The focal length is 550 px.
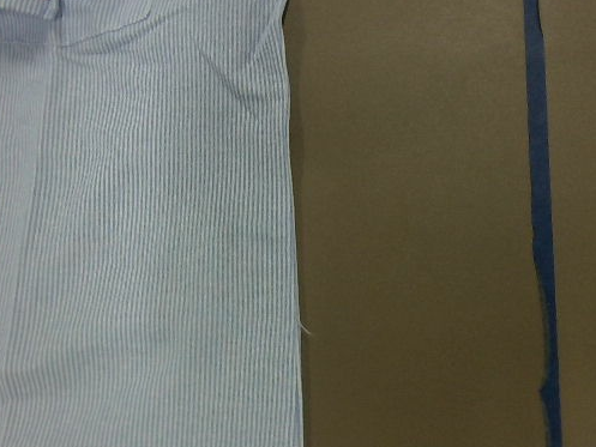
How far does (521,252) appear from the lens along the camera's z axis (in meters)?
0.271

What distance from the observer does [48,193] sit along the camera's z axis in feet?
1.060

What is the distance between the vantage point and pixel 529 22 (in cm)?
29.2

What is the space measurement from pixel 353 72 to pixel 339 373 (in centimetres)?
16.2

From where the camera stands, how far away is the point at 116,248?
31.0cm

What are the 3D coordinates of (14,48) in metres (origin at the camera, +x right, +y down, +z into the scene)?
(-0.171, -0.106, 0.347)

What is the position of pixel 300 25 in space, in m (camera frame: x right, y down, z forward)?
(0.001, -0.113, 0.317)

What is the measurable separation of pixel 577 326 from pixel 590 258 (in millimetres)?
34

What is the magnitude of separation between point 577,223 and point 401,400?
124 millimetres

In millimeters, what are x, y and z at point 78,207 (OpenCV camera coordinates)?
(-122, -9, 317)

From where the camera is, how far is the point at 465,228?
0.279m

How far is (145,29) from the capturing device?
0.333m

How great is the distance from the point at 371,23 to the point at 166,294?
186 mm

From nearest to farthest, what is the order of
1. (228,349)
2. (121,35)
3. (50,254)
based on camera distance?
(228,349) < (50,254) < (121,35)

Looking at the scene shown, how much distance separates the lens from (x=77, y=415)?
29.7cm

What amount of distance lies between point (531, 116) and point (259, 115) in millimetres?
145

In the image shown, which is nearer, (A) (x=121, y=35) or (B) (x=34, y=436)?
(B) (x=34, y=436)

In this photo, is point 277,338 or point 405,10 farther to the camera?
point 405,10

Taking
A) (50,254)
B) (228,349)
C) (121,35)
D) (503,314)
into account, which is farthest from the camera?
(121,35)

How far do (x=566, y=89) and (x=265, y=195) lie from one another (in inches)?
6.61

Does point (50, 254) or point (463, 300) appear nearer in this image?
point (463, 300)

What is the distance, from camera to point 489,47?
0.293 metres

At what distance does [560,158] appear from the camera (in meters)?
0.276
